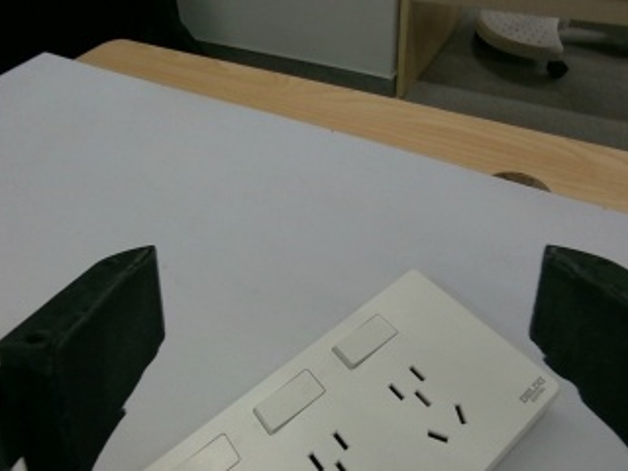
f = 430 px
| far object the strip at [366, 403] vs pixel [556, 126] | Pixel [556, 126] |
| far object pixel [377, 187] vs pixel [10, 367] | Pixel [377, 187] |
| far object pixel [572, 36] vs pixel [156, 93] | Pixel [572, 36] |
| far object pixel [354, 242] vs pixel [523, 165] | Pixel [523, 165] |
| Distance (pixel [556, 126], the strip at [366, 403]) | 1.435 m |
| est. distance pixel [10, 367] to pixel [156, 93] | 0.417 m |
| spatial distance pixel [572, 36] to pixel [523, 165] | 1.802 m |
